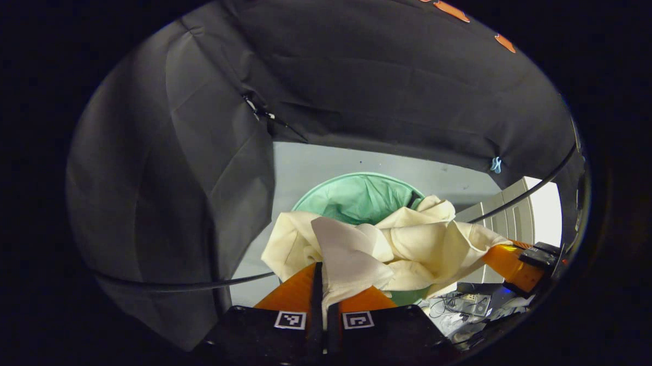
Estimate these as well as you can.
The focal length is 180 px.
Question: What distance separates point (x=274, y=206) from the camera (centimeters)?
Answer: 97

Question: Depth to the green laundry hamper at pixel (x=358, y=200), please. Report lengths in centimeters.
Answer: 55

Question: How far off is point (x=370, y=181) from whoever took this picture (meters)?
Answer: 0.47

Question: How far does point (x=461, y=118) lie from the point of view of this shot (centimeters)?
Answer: 62

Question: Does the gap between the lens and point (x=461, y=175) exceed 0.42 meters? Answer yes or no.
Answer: Yes

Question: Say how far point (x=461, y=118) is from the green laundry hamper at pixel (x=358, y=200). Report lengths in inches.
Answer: 29

